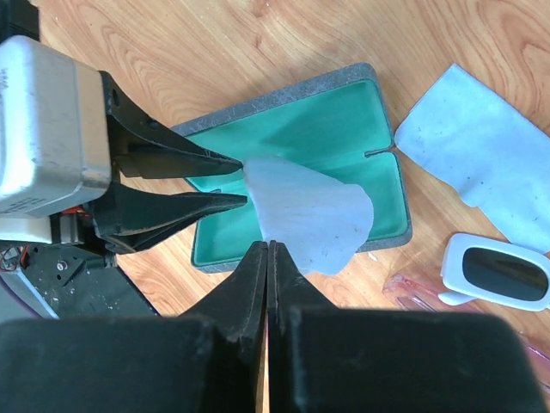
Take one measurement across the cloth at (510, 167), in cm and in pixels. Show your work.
Actual size: about 5.9 cm
Endpoints: (480, 209), (538, 130)
Apparent size = sqrt((538 - 480)^2 + (209 - 130)^2) = 98 px
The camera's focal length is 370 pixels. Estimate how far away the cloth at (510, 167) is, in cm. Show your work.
Distance from the camera = focal length * actual size / apparent size = 370 * 5.9 / 98 = 22.3 cm
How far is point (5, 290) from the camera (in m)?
0.440
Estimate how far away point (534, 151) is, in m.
0.223
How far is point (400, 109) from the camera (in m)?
0.256
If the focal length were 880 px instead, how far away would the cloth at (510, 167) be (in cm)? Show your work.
Distance from the camera = focal length * actual size / apparent size = 880 * 5.9 / 98 = 53.0 cm
